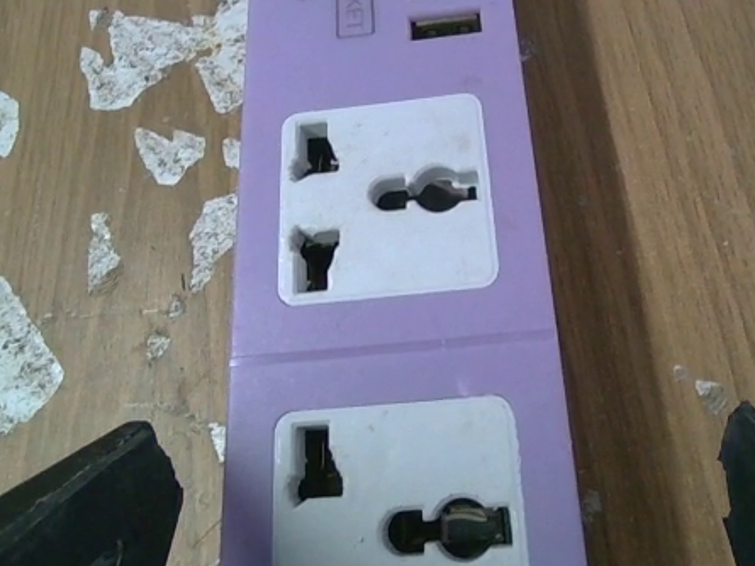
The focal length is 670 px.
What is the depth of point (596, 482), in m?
0.12
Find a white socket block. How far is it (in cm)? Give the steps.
Position in the image: (418, 455)
Opposite edges: (274, 515), (523, 515)
Size in the image = 523 - 274 = 249 px
Actual size ≈ 3.4 cm
Distance from the camera = focal length · actual size / size in the image = 670 · 3.4 / 249 = 9.1 cm
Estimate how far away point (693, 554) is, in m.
0.11
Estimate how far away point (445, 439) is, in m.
0.09
